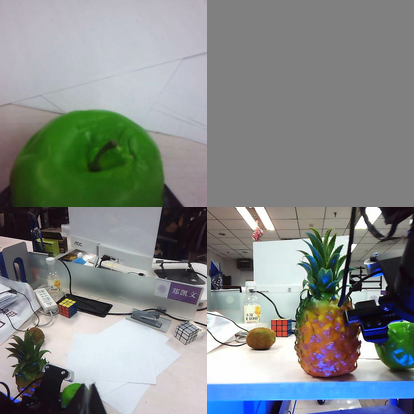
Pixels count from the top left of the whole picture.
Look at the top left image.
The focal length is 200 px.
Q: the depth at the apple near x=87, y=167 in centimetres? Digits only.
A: 9.5
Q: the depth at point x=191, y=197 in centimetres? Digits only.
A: 15.6
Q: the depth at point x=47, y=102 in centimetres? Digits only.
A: 17.6
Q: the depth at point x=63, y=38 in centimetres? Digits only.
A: 21.4
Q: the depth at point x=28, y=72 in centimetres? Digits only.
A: 18.7
